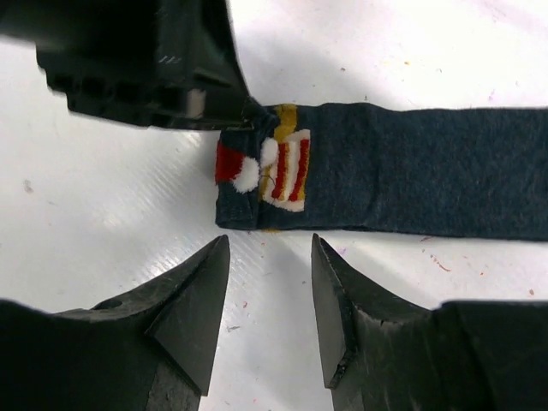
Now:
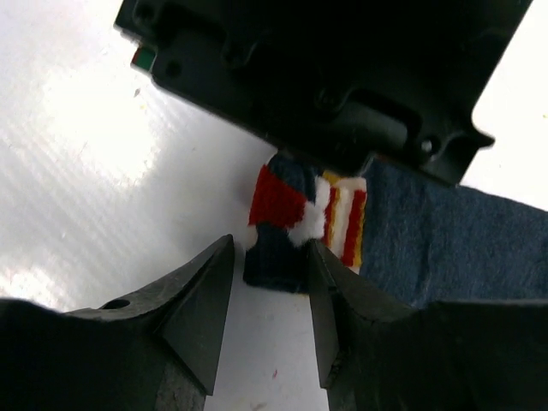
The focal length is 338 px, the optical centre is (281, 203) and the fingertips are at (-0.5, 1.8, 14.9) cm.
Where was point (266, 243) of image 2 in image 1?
[222, 194]
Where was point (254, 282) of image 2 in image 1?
[222, 224]
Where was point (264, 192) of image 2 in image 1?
[218, 159]
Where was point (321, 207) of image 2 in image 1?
[269, 160]
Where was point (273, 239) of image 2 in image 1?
[225, 190]
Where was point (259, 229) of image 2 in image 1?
[219, 186]
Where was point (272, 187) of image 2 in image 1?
[220, 153]
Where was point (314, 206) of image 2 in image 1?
[259, 160]
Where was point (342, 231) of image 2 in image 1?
[293, 175]
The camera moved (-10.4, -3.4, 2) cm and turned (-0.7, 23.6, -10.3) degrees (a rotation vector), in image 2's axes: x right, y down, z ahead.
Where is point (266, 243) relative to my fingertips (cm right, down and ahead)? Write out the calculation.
In image 1: (222, 194)
Lens distortion: small
Without the rotation = (222, 194) rotated by (0.7, -23.6, 10.3) degrees = (62, 161)
Parallax in x = 62 − 266 = -204 px
Pixels from centre = 62 − 281 = -219 px
Depth = (focal length × move right − pixels from centre × move ahead) ÷ parallax = (338 × (-10.4) − (-219) × 2) ÷ (-204) = (-3515.2 − (-438)) ÷ (-204) = -3077.2 ÷ (-204) = 15.1 cm
Right of the camera = (x − centre x) × depth ÷ focal length = (266 − 281) × 15.1 ÷ 338 = -0.7 cm
Down from the camera = (y − centre y) × depth ÷ focal length = (243 − 203) × 15.1 ÷ 338 = 1.8 cm
Offset = (right, down, depth) − fingertips = (-0.7, 1.8, 15.1) − (-0.5, 1.8, 14.9) = (-0.2, 0.0, 0.2) cm
Between the fingers? yes
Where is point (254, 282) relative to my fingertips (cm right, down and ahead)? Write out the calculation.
In image 1: (222, 224)
Lens distortion: small
Without the rotation = (222, 224) rotated by (0.7, -23.6, 10.3) degrees = (55, 196)
Parallax in x = 55 − 254 = -199 px
Pixels from centre = 55 − 281 = -226 px
Depth = (focal length × move right − pixels from centre × move ahead) ÷ parallax = (338 × (-10.4) − (-226) × 2) ÷ (-199) = (-3515.2 − (-452)) ÷ (-199) = -3063.2 ÷ (-199) = 15.4 cm
Right of the camera = (x − centre x) × depth ÷ focal length = (254 − 281) × 15.4 ÷ 338 = -1.2 cm
Down from the camera = (y − centre y) × depth ÷ focal length = (282 − 203) × 15.4 ÷ 338 = 3.6 cm
Offset = (right, down, depth) − fingertips = (-1.2, 3.6, 15.4) − (-0.5, 1.8, 14.9) = (-0.7, 1.8, 0.5) cm
Between the fingers? maybe
